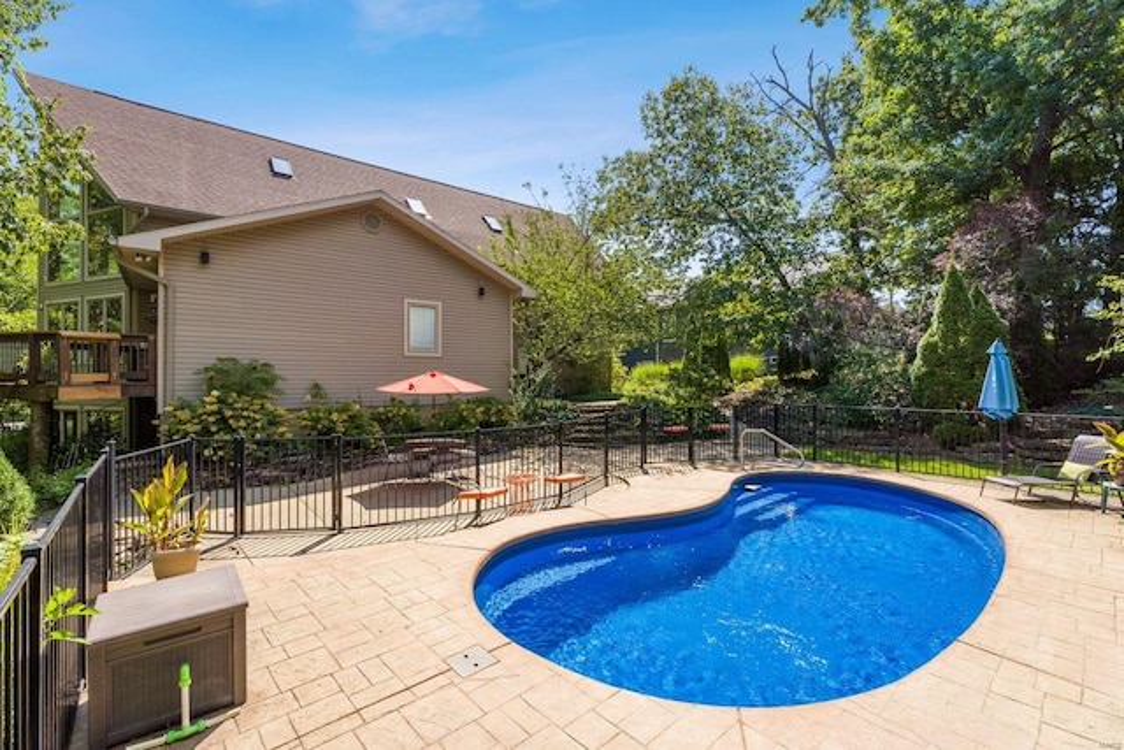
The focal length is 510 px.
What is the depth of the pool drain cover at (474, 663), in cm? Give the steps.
Opposite edges: (451, 669), (490, 652)
Actual size ≈ 31.5 cm
Size in pixels = sqrt((490 - 451)^2 + (669 - 652)^2) = 43 px
Distance = focal length * actual size / size in pixels = 510 * 31.5 / 43 = 373.6 cm
